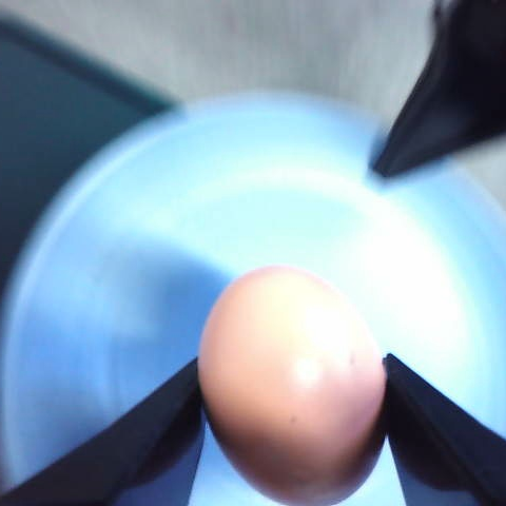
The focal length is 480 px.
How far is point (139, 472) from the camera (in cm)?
7.9
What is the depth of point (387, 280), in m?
0.240
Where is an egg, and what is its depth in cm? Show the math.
Pixel: (292, 373)
Edges: (200, 385), (384, 385)
Span in pixels = 384 - 200 = 184 px
Actual span: about 4.1 cm
Depth = focal length * actual span / span in pixels = 480 * 4.1 / 184 = 10.7 cm
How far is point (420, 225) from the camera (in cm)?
25.3
